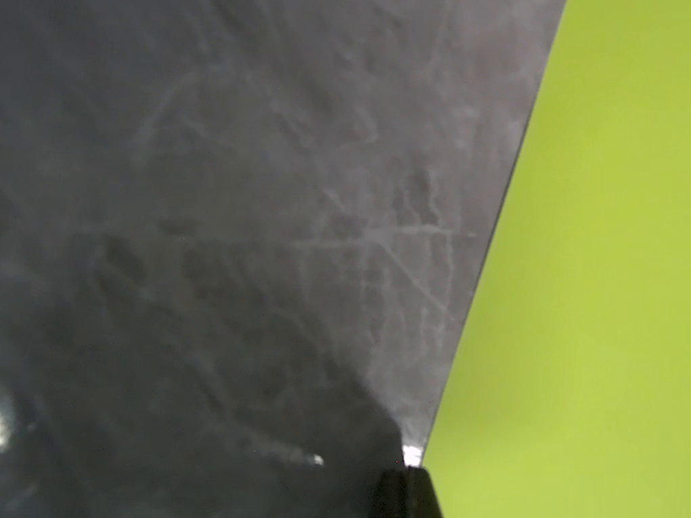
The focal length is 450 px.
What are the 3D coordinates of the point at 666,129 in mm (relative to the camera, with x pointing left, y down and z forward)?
(-76, -29, 96)

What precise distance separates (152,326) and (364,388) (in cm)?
4.0

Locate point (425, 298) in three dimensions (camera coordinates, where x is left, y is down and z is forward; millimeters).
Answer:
(-17, 7, 91)

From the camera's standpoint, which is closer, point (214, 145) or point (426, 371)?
point (214, 145)

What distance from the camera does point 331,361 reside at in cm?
8.9

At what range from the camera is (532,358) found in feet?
0.33

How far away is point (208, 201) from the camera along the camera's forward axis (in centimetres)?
7.6

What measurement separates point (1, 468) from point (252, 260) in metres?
0.04

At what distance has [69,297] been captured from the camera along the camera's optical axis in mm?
74

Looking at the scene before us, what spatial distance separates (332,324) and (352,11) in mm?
52

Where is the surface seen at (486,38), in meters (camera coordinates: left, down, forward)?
(-0.027, -0.039, 0.082)

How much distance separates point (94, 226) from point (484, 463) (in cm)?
8.9

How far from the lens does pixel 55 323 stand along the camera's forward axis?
75 mm

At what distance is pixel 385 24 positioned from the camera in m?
0.08

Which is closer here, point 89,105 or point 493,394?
point 89,105

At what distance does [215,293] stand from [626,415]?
106mm

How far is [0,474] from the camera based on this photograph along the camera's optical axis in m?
0.08

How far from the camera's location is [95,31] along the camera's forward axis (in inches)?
2.65

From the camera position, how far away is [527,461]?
0.349 ft

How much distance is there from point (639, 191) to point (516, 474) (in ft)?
0.23
